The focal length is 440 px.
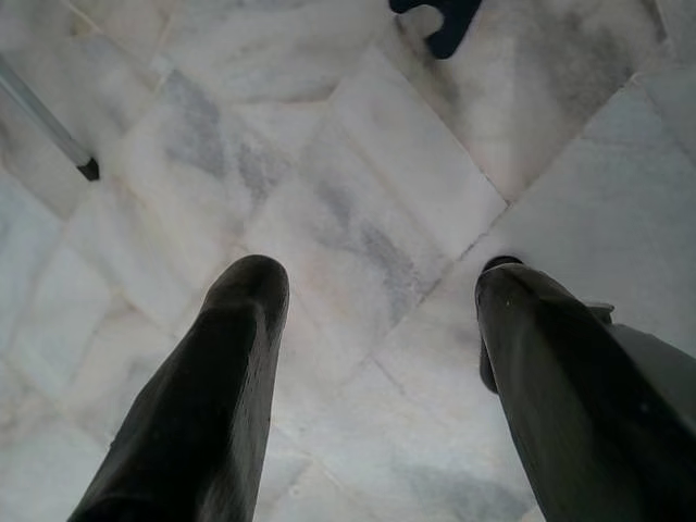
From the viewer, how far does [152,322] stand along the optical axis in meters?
0.745

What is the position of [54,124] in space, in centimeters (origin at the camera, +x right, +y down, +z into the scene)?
(-47.6, -21.7, 70.1)

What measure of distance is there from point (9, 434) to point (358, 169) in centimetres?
82.7

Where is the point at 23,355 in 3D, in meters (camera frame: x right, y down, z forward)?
(-0.615, 0.177, 0.819)

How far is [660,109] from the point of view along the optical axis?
1.884ft

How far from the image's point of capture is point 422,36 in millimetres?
628

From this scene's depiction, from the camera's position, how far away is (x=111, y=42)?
749mm

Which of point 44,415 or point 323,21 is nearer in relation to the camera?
point 323,21

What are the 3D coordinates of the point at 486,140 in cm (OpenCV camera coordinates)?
(18.6, -16.6, 61.5)

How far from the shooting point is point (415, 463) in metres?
0.656

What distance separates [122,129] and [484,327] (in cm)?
80.5

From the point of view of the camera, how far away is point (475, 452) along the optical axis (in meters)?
0.639

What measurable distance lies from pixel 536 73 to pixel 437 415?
19.72 inches

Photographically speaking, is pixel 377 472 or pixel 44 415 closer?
pixel 377 472

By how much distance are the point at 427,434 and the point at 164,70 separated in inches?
27.97

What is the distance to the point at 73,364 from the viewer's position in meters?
0.795

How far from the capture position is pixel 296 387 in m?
0.686

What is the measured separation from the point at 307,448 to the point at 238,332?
2.245 feet

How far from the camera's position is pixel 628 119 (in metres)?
0.581

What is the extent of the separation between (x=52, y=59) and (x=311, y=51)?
0.492m
